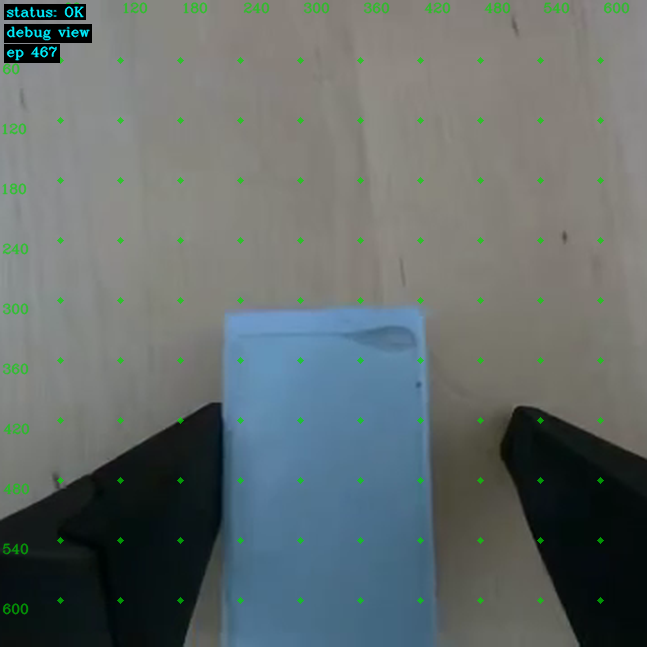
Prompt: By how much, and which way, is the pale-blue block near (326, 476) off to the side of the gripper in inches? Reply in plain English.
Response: The lateral offset of the pale-blue block near (326, 476) from the gripper fingertips is 0.3 inches left.

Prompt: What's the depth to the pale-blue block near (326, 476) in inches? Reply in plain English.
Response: From the lens, the pale-blue block near (326, 476) is about 3.6 inches away.

